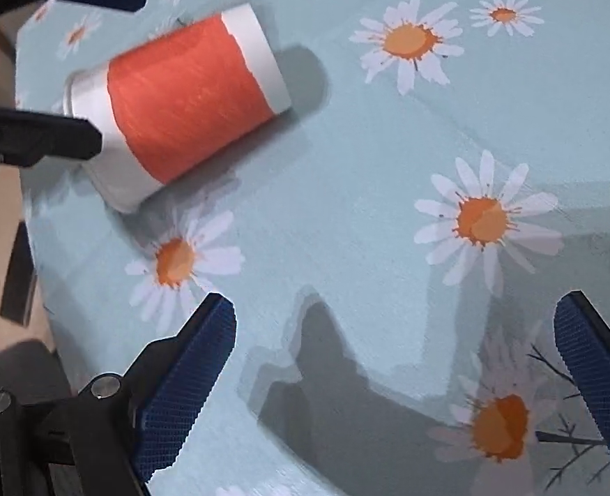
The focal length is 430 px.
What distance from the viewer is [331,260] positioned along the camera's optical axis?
16.3 centimetres

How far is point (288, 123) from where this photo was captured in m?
0.20

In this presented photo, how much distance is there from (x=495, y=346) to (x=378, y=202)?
0.231 feet

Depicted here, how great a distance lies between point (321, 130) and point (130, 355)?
0.14 metres

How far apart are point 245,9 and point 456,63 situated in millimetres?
100

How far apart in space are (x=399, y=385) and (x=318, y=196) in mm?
82

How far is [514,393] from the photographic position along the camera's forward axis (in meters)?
0.12

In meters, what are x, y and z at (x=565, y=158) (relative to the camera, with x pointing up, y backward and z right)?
(0.033, -0.141, 0.100)

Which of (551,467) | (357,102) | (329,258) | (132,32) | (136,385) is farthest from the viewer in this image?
(132,32)

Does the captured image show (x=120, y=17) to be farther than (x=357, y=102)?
Yes

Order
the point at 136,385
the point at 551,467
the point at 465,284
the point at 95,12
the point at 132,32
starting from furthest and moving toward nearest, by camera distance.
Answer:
the point at 95,12 > the point at 132,32 > the point at 465,284 > the point at 551,467 > the point at 136,385

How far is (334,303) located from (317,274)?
0.01 m

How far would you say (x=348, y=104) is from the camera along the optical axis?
0.19 m

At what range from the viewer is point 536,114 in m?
0.15

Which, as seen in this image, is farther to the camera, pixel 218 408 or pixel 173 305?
pixel 173 305

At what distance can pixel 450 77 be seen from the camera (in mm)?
174

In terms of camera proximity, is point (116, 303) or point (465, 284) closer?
point (465, 284)

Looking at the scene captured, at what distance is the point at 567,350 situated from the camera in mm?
96

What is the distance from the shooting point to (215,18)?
16.0 centimetres

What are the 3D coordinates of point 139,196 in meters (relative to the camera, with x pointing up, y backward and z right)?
(0.020, -0.181, -0.075)

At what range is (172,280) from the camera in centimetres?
18.7

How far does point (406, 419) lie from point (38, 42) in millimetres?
508

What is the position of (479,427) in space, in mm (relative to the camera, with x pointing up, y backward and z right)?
(-61, -123, 53)
